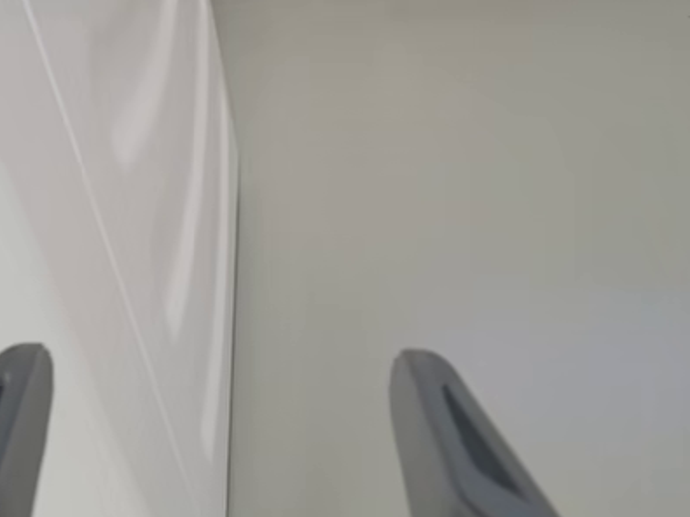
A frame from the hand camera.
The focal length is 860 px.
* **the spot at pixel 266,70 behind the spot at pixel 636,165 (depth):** 12 centimetres
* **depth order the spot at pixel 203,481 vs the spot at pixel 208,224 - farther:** the spot at pixel 208,224
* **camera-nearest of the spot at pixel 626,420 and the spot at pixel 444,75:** the spot at pixel 626,420
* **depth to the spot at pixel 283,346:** 54 centimetres
